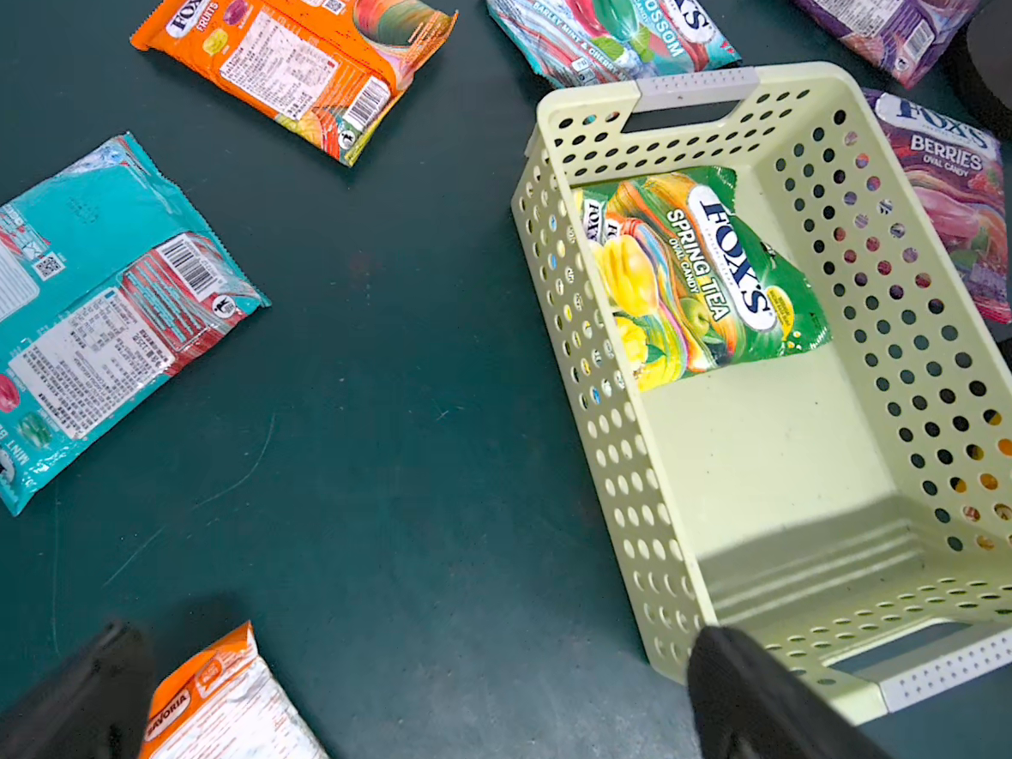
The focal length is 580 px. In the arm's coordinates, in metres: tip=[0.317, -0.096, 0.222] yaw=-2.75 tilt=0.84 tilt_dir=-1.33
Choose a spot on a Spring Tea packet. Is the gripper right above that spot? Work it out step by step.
Spring Tea packet: at (713, 301)
Spot straight below the gripper: (356, 596)
Gap right in the picture ≈ 0.206 m
Gap up in the picture ≈ 0.151 m
Picture right, in the arm's axes = (cos(yaw), sin(yaw)) = (cos(-2.75), sin(-2.75)) = (-0.924, -0.382)
Picture up, in the arm's axes = (-sin(yaw), cos(yaw)) = (0.382, -0.924)
Move = gap right × picture right + gap up × picture up = 0.206 × (-0.924, -0.382) + 0.151 × (0.382, -0.924) = (-0.133, -0.218) m
Target = tip + move = (0.317, -0.096) + (-0.133, -0.218) = (0.184, -0.314) m
Distance to move = √((-0.133)² + (-0.218)²) = 0.255 m
Lined up (within 0.02 m)? 0.255 ≥ 0.02, so no
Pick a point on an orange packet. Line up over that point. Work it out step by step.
Orange packet: at (290, 26)
Spot straight below the gripper: (356, 596)
Gap right in the picture ≈ -0.053 m
Gap up in the picture ≈ 0.312 m
Picture right, in the arm's axes = (cos(yaw), sin(yaw)) = (cos(-2.75), sin(-2.75)) = (-0.924, -0.382)
Picture up, in the arm's axes = (-sin(yaw), cos(yaw)) = (0.382, -0.924)
Move = gap right × picture right + gap up × picture up = -0.053 × (-0.924, -0.382) + 0.312 × (0.382, -0.924) = (0.168, -0.268) m
Target = tip + move = (0.317, -0.096) + (0.168, -0.268) = (0.485, -0.364) m
Distance to move = √(0.168² + (-0.268)²) = 0.316 m
Lined up to begin with (within 0.02 m)? 0.316 ≥ 0.02, so no
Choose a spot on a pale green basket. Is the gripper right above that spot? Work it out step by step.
Pale green basket: at (839, 502)
Spot straight below the gripper: (356, 596)
Gap right in the picture ≈ 0.281 m
Gap up in the picture ≈ 0.045 m
Picture right, in the arm's axes = (cos(yaw), sin(yaw)) = (cos(-2.75), sin(-2.75)) = (-0.924, -0.382)
Picture up, in the arm's axes = (-sin(yaw), cos(yaw)) = (0.382, -0.924)
Move = gap right × picture right + gap up × picture up = 0.281 × (-0.924, -0.382) + 0.045 × (0.382, -0.924) = (-0.242, -0.149) m
Target = tip + move = (0.317, -0.096) + (-0.242, -0.149) = (0.075, -0.245) m
Distance to move = √((-0.242)² + (-0.149)²) = 0.284 m
Lined up (within 0.02 m)? 0.284 ≥ 0.02, so no
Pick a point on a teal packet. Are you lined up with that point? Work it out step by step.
Teal packet: at (50, 312)
Spot straight below the gripper: (356, 596)
Gap right in the picture ≈ -0.156 m
Gap up in the picture ≈ 0.124 m
Picture right, in the arm's axes = (cos(yaw), sin(yaw)) = (cos(-2.75), sin(-2.75)) = (-0.924, -0.382)
Picture up, in the arm's axes = (-sin(yaw), cos(yaw)) = (0.382, -0.924)
Move = gap right × picture right + gap up × picture up = -0.156 × (-0.924, -0.382) + 0.124 × (0.382, -0.924) = (0.192, -0.055) m
Target = tip + move = (0.317, -0.096) + (0.192, -0.055) = (0.509, -0.151) m
Distance to move = √(0.192² + (-0.055)²) = 0.200 m
Lined up (within 0.02 m)? 0.200 ≥ 0.02, so no
